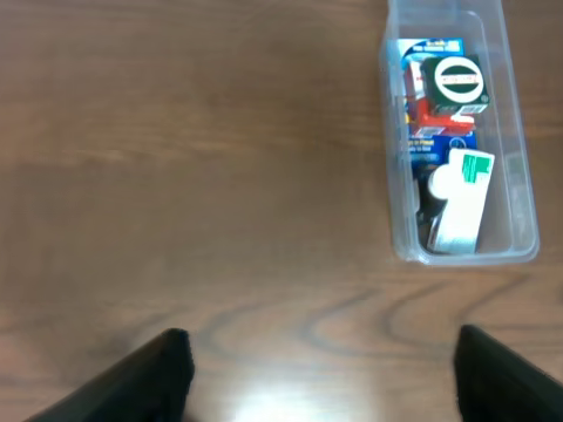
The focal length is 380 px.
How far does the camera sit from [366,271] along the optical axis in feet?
1.482

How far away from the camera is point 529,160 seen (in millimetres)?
479

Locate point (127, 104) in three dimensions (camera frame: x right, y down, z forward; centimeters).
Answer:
(-19.6, -13.6, 50.4)

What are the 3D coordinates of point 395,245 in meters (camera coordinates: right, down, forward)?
(0.140, 0.042, 0.457)

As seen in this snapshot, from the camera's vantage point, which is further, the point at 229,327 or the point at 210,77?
the point at 210,77

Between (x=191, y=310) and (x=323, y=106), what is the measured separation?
11.86 inches

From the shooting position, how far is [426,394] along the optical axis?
1.379ft

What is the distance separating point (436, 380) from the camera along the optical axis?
0.423 m

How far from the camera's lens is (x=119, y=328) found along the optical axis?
1.459ft

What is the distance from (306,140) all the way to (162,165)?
183 millimetres

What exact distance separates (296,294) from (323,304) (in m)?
0.034

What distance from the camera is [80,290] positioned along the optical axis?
17.91 inches

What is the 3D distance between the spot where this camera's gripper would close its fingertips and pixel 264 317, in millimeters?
361

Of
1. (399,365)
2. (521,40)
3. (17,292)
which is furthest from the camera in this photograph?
(521,40)

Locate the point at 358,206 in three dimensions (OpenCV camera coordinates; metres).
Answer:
(0.096, -0.005, 0.469)

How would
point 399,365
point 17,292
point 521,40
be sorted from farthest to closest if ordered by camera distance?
point 521,40
point 17,292
point 399,365

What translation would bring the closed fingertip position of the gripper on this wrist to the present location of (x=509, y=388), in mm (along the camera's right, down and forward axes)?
(34, -2, -30)

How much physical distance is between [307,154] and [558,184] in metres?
0.334

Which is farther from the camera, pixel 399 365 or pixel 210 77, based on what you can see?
pixel 210 77

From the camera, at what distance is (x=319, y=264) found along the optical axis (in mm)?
455

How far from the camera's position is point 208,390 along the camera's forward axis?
1.404 ft

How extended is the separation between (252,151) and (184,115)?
0.100 metres

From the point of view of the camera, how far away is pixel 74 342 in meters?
0.443

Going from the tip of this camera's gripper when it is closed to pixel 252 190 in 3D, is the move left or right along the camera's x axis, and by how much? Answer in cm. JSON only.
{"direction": "left", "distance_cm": 4.2}

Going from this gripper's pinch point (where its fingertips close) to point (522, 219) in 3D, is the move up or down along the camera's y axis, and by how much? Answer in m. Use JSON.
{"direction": "up", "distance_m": 0.025}

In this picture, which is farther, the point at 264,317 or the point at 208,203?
the point at 208,203

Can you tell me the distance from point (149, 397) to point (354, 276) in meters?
0.393
